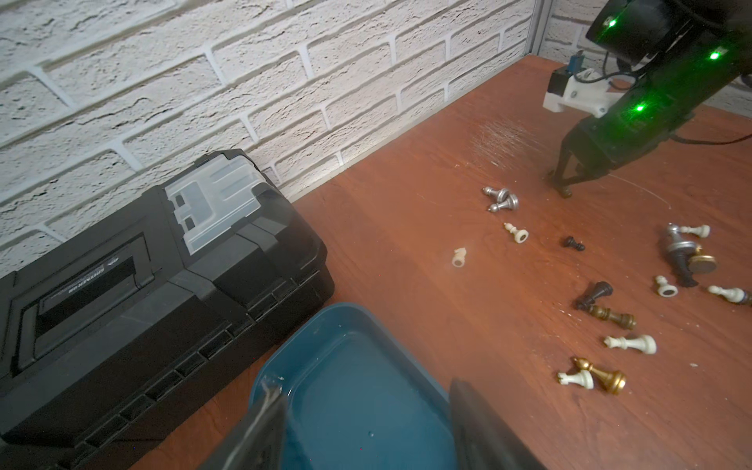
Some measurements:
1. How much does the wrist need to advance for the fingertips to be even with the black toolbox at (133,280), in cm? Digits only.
14.5
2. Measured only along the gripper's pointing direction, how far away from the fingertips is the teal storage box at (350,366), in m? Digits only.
0.172
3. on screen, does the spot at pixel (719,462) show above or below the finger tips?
Below.
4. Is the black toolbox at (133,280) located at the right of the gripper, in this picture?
Nope.
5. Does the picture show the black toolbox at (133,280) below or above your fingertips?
Above.
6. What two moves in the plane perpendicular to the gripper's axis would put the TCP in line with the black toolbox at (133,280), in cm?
left: 22.7 / down: 5.8
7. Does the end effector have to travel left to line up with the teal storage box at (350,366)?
Yep.
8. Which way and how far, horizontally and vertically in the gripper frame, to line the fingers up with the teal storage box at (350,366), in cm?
left: 2.7 / down: 20.2
